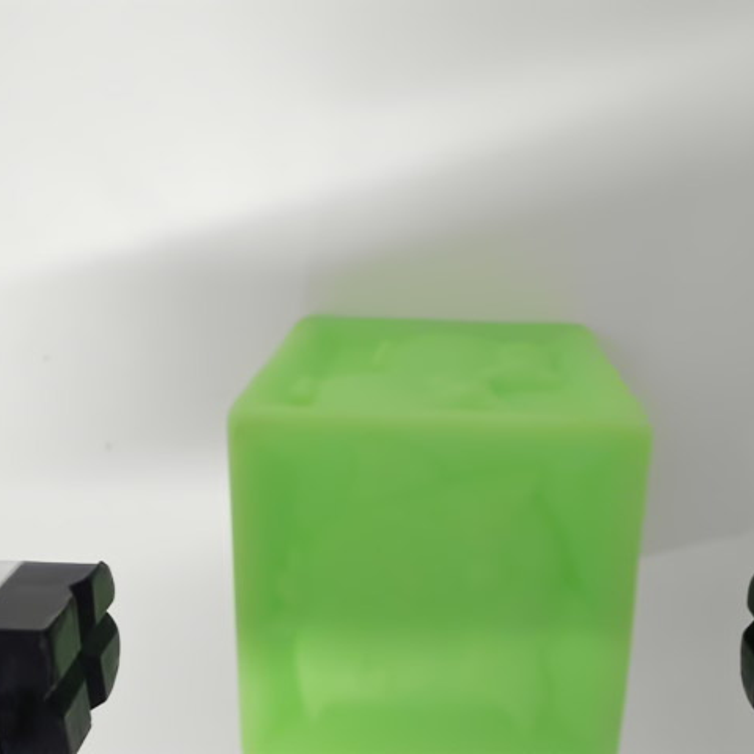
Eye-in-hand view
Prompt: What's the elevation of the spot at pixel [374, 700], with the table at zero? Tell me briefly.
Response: Relative to the table, the height of the spot at pixel [374, 700] is 50 mm.

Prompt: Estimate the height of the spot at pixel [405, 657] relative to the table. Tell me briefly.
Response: The spot at pixel [405, 657] is 49 mm above the table.

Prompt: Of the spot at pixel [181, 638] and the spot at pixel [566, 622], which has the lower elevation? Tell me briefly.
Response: The one that's lower is the spot at pixel [181, 638].

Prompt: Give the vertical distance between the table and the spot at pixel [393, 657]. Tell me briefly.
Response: Measured up from the table, the spot at pixel [393, 657] is at 49 mm.

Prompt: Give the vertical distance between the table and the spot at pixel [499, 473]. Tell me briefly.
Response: The spot at pixel [499, 473] is 50 mm above the table.

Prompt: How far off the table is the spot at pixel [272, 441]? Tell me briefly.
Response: Relative to the table, the height of the spot at pixel [272, 441] is 50 mm.

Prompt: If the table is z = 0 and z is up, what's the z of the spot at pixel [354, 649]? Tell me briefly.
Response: Relative to the table, the height of the spot at pixel [354, 649] is 49 mm.

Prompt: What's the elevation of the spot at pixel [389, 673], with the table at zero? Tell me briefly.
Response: Measured up from the table, the spot at pixel [389, 673] is at 49 mm.

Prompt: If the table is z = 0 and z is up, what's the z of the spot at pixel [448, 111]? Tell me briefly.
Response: Relative to the table, the height of the spot at pixel [448, 111] is 0 mm.

